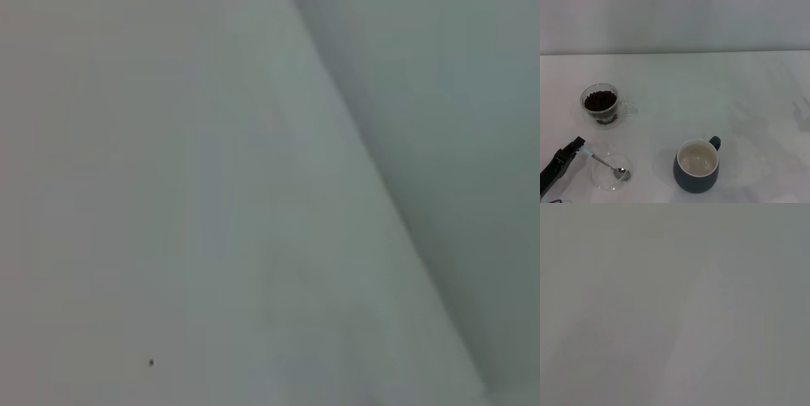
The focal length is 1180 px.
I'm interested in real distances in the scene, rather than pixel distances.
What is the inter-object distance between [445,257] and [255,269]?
253 millimetres

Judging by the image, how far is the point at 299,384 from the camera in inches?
10.57

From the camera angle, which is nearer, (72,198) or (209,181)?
(72,198)

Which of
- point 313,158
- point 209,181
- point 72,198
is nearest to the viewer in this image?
point 72,198

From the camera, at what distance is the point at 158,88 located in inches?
10.26

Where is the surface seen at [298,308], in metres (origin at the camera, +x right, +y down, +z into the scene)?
(0.007, 0.026, 0.294)

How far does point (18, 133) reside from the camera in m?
0.187

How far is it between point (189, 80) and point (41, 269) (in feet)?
0.389

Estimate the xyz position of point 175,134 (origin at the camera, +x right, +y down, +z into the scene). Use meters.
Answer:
(-0.020, -0.015, 0.259)

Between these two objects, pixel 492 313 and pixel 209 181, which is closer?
pixel 209 181

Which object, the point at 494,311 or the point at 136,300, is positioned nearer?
the point at 136,300

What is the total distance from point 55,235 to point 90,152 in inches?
1.17

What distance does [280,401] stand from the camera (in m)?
0.250

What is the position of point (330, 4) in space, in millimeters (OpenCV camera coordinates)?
(25, -79, 476)

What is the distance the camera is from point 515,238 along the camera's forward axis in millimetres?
506

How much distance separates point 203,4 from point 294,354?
0.108m

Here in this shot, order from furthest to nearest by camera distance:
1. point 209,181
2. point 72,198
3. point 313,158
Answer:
point 313,158 > point 209,181 > point 72,198

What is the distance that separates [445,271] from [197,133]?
0.263 meters

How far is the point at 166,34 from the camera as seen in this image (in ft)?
0.933

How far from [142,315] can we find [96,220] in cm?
1.8

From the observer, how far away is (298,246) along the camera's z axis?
1.049ft

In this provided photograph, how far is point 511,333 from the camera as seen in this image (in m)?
0.524

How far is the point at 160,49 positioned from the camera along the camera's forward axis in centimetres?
27.4
